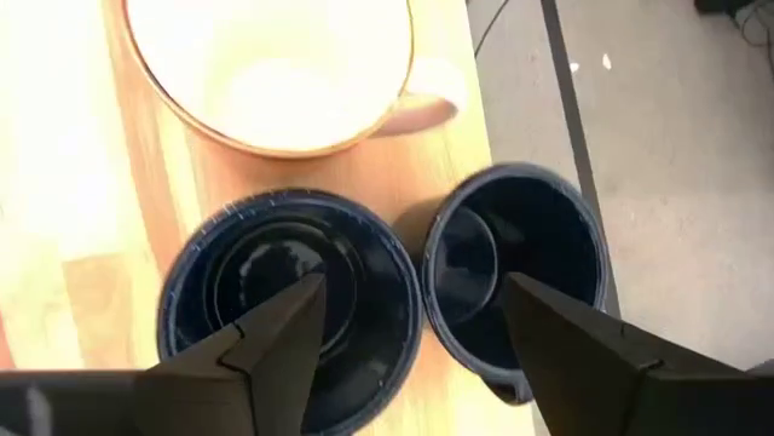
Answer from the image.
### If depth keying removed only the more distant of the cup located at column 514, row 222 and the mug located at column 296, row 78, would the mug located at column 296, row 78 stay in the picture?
yes

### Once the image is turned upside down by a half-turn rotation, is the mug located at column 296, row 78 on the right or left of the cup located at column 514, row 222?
right

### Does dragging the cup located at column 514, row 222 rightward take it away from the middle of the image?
yes

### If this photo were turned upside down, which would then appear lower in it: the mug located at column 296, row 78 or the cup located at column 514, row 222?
the mug

